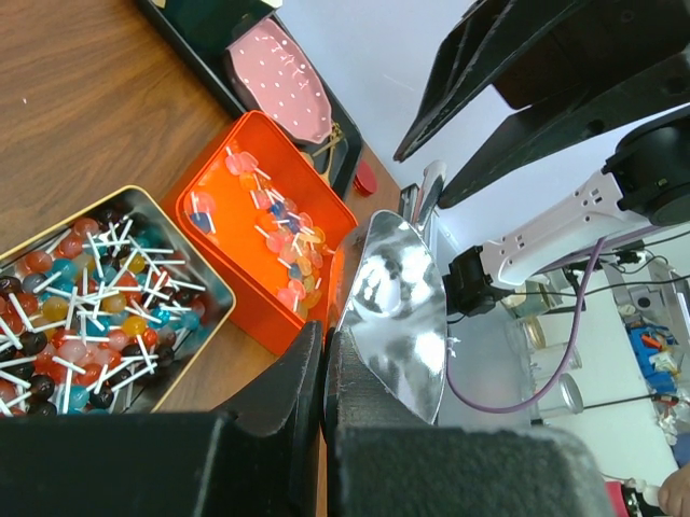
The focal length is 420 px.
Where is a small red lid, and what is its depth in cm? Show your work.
Position in the image: (364, 180)
Edge pixels: (358, 168), (371, 194)
Size in pixels = sqrt((371 - 358)^2 + (194 - 168)^2) = 29 px
Actual size: about 4.7 cm
Depth = focal length * actual size / size in pixels = 420 * 4.7 / 29 = 68.1 cm
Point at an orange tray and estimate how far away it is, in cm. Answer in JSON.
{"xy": [245, 248], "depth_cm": 41.6}
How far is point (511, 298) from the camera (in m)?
1.081
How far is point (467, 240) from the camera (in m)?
0.958
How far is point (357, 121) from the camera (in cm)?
79.5
